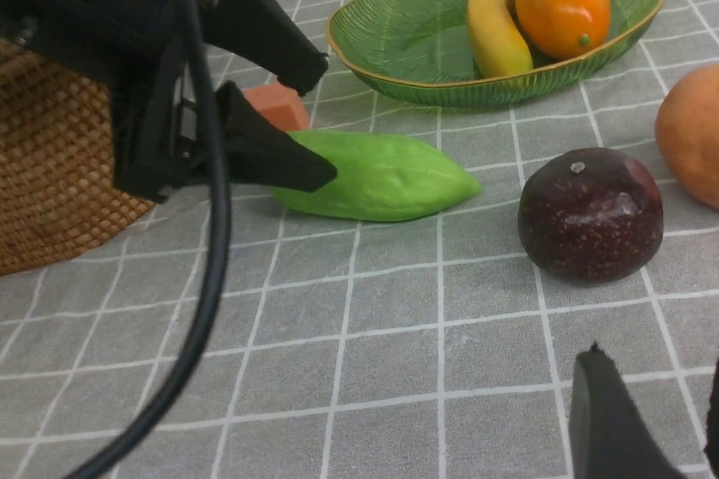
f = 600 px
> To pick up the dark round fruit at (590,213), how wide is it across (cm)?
~6 centimeters
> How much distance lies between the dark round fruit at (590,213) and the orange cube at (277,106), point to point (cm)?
~24 centimeters
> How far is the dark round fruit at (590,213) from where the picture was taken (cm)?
~25 centimeters
